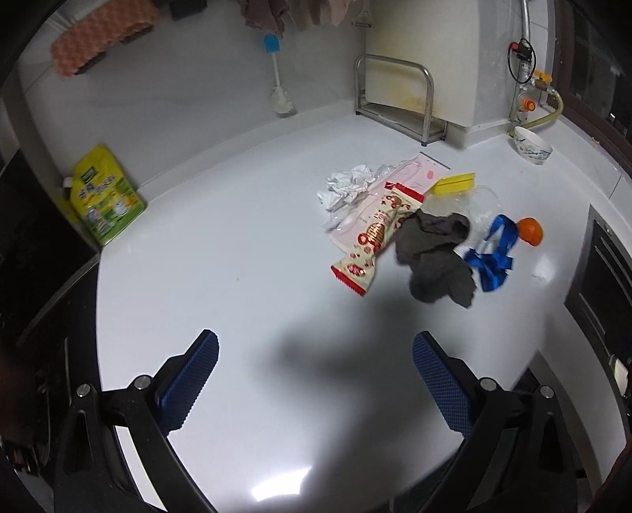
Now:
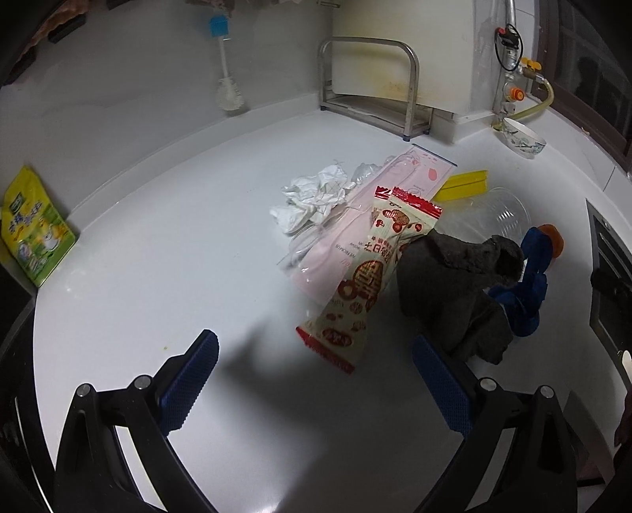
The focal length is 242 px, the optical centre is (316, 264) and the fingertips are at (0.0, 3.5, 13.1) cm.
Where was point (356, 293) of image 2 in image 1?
[367, 241]
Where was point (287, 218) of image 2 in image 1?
[328, 200]
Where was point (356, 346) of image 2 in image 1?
[367, 275]
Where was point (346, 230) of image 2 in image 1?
[367, 208]
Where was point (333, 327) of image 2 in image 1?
[353, 263]
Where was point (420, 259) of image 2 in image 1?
[410, 227]
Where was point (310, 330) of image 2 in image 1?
[340, 267]
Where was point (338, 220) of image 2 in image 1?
[362, 202]
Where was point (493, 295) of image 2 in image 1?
[466, 260]
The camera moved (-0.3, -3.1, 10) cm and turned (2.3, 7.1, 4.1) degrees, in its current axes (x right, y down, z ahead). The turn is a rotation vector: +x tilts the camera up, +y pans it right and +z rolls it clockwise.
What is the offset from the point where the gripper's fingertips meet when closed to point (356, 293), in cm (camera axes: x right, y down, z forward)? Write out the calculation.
Match in image 1: (367, 241)
Lens distortion: small
With the camera's turn undone = (367, 241) rotated by (-2.3, -7.1, -4.1) degrees = (335, 249)
Disparity in y = 249 - 293 = -44 px
Pixels from centre = 249 - 264 = -15 px
Depth = (focal length * move down - pixels from centre * move ahead) / disparity = (242 * (-3.1) - (-15) * 10) / (-44) = (-750.2 - (-150)) / (-44) = -600.2 / (-44) = 13.6 cm
Right of the camera = (x - centre x) * depth / focal length = (356 - 316) * 13.6 / 242 = 2.2 cm
Down from the camera = (y - centre y) * depth / focal length = (293 - 264) * 13.6 / 242 = 1.6 cm
Offset = (right, down, depth) - fingertips = (2.2, 1.6, 13.6) - (0.0, 3.5, 13.1) = (2.2, -1.9, 0.5) cm
Would closing now pinch that exact spot? maybe
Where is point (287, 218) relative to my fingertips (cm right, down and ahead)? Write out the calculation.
Match in image 1: (328, 200)
Lens distortion: small
With the camera's turn undone = (328, 200) rotated by (-2.3, -7.1, -4.1) degrees = (294, 211)
Disparity in x = 294 - 287 = 7 px, too small to triangulate
Depth: about 20.4 cm
Right of the camera = (x - centre x) * depth / focal length = (287 - 316) * 20.4 / 242 = -2.4 cm
Down from the camera = (y - centre y) * depth / focal length = (218 - 264) * 20.4 / 242 = -3.9 cm
Offset = (right, down, depth) - fingertips = (-2.4, -3.9, 20.4) - (0.0, 3.5, 13.1) = (-2.4, -7.4, 7.3) cm
Would closing now pinch that exact spot? no
